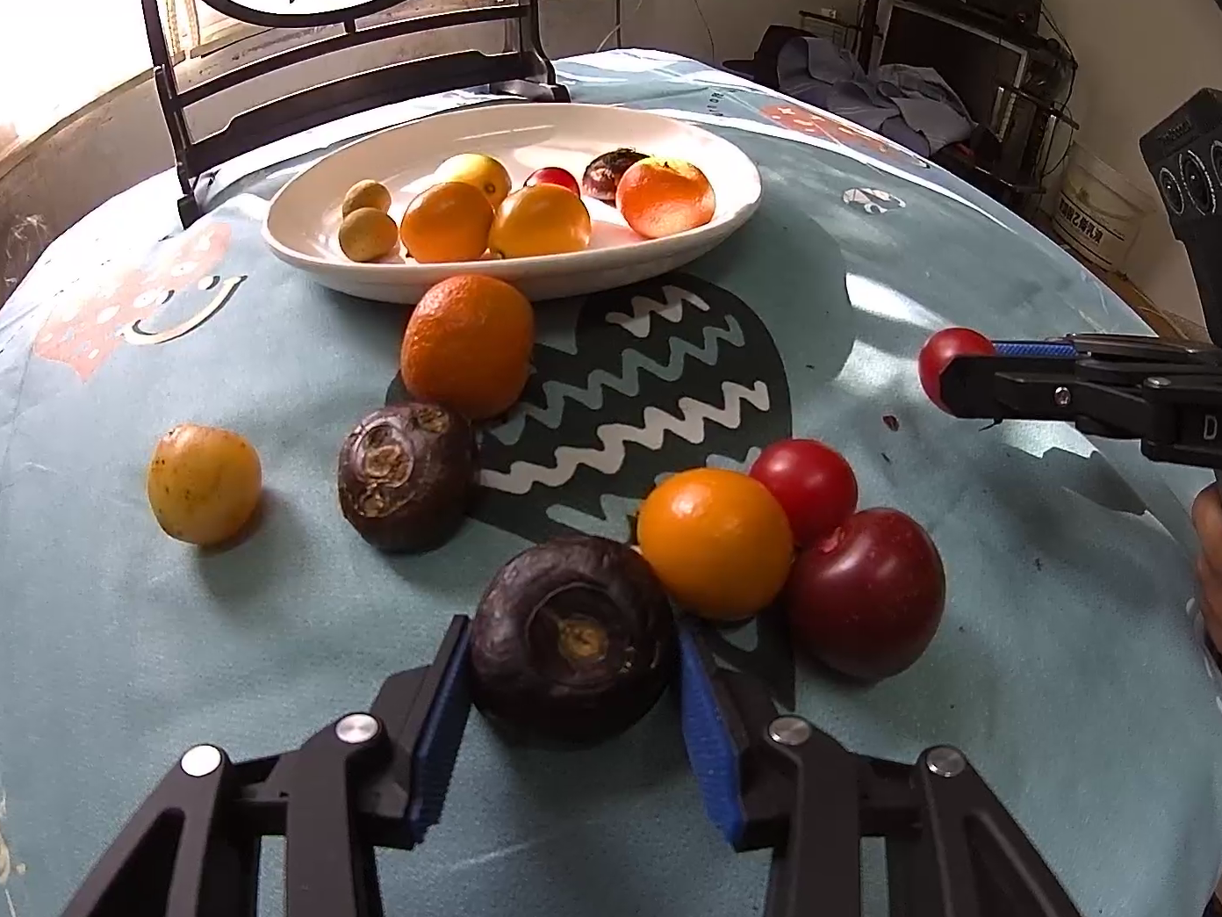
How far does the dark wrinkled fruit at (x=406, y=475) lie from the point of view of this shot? 0.137 m
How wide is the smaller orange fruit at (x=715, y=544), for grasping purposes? 0.033 m
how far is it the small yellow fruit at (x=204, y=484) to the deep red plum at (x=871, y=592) 0.176 m
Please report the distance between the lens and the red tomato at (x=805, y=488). 0.128 m
